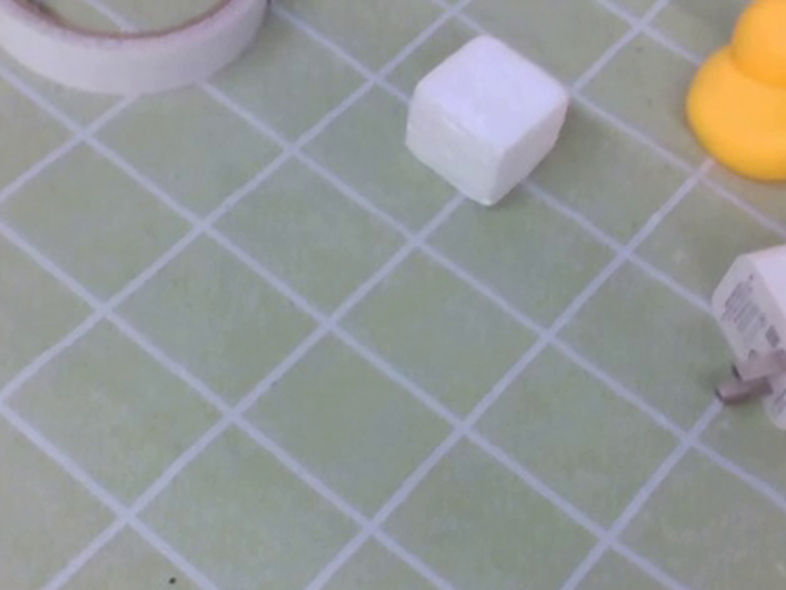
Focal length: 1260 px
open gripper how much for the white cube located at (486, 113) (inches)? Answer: About 1.7 inches
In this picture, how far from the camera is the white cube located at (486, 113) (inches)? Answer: About 14.7 inches
